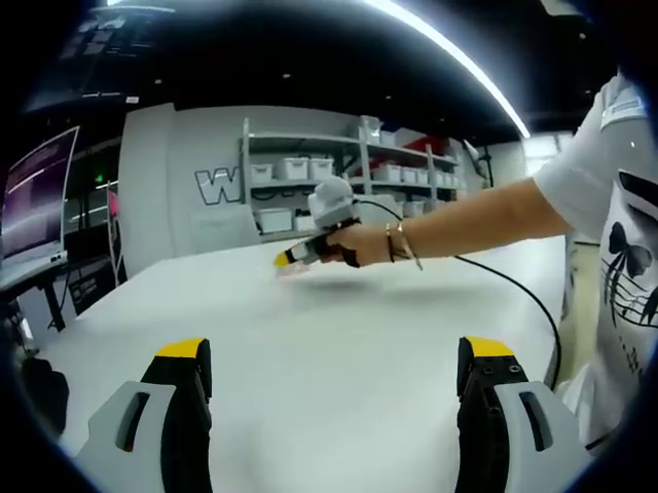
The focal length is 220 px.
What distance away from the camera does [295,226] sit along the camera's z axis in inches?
108.22

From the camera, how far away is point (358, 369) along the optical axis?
163 millimetres

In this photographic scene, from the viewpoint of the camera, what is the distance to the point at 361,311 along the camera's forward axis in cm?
27.3

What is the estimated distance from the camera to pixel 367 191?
9.200 feet

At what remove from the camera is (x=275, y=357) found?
185 millimetres

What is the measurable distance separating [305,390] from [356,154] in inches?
139.19

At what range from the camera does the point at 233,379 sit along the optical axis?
0.149 meters

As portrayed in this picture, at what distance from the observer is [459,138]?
170.30 inches

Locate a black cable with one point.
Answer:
(532, 295)

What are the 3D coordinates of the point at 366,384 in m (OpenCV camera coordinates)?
(0.026, 0.106, 0.142)

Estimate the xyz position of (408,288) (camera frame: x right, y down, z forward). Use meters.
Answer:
(0.123, 0.068, 0.336)

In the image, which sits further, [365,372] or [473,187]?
[473,187]

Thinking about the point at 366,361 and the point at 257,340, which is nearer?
the point at 366,361

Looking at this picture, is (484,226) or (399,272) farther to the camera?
(399,272)

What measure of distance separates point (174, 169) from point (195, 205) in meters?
0.595

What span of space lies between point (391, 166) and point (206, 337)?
3.232 meters

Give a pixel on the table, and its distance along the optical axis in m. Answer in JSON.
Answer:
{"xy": [339, 329], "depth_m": 0.236}

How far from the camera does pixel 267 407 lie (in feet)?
0.395

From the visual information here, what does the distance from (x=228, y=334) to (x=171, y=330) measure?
98 mm
